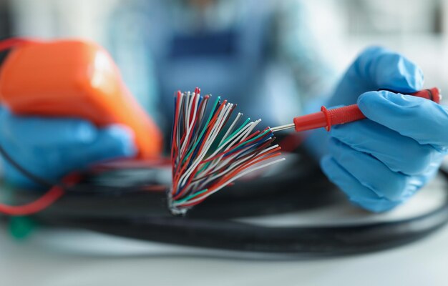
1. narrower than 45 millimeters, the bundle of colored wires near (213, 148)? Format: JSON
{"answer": false}
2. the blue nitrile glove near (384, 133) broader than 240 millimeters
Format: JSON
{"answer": false}
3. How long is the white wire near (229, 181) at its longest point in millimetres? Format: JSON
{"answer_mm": 79}
